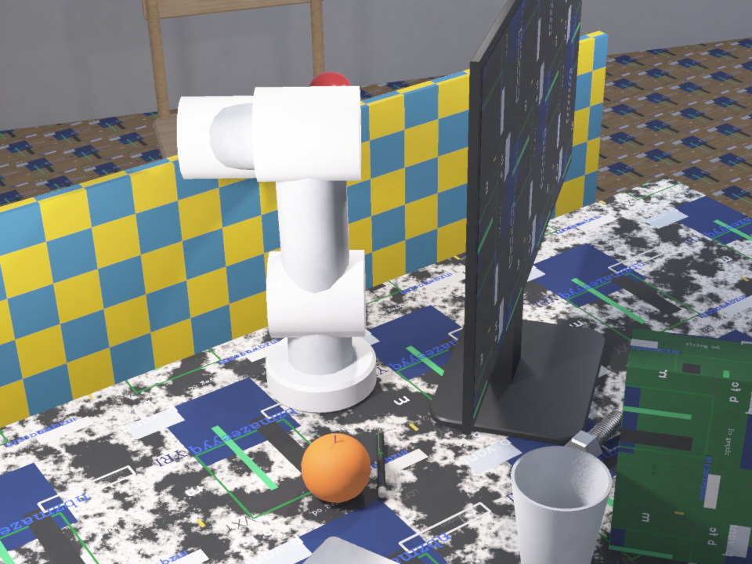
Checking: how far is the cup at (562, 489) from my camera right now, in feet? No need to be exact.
4 feet
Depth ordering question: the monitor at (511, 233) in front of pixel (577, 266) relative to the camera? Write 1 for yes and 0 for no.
1
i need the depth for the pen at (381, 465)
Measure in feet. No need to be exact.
4 feet
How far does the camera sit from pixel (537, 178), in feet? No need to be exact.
5 feet
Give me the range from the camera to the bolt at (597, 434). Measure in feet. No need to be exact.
4 feet
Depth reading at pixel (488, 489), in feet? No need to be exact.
4 feet
